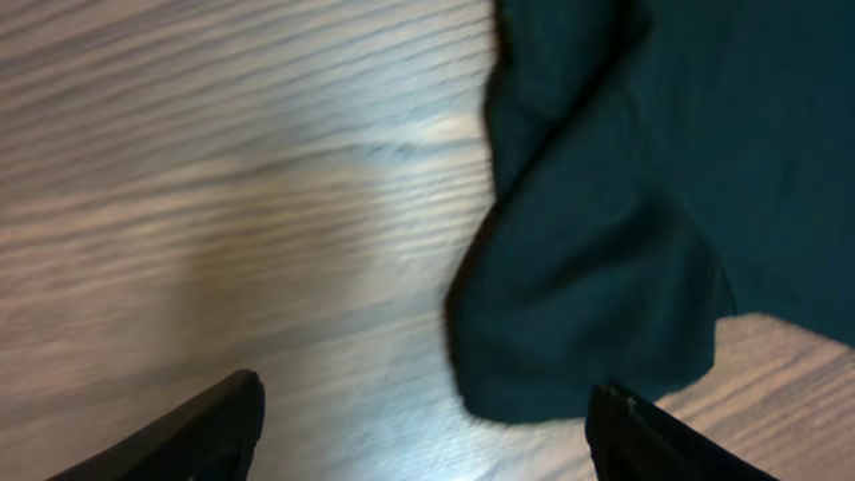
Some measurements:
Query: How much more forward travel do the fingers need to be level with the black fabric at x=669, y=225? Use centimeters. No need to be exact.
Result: Approx. 12 centimeters
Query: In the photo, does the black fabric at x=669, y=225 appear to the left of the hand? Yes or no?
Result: No
